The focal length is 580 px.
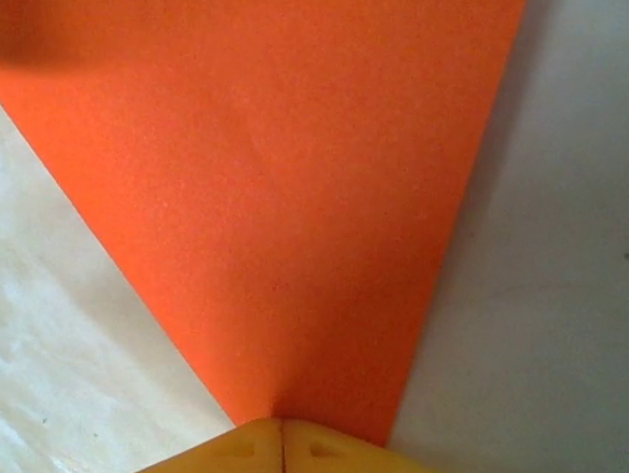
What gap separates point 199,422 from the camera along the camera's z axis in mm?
102

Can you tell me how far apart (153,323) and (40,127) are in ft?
0.120

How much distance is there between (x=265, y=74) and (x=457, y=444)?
5.4 centimetres

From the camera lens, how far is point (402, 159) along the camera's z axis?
0.064 metres

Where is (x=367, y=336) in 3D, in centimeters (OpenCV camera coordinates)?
(0.7, 1.3, 7.6)

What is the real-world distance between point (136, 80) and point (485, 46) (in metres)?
0.044

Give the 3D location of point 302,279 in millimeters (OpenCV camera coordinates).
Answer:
(-2, 6, 76)

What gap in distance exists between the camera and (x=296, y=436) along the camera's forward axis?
0.083 metres

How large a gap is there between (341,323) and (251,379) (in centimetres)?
2.0

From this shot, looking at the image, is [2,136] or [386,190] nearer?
[386,190]

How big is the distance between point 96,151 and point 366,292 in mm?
44

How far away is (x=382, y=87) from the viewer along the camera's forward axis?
0.202ft

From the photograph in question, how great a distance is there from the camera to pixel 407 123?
6.2 centimetres

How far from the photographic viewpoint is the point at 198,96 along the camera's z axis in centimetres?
7.1

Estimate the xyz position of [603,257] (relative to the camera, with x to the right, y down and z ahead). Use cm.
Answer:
(3.0, 0.2, 6.2)

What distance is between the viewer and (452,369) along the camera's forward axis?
0.075m

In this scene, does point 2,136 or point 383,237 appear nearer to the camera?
point 383,237

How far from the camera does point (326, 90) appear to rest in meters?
0.064

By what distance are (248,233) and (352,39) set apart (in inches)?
1.14

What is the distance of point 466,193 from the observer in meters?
0.065
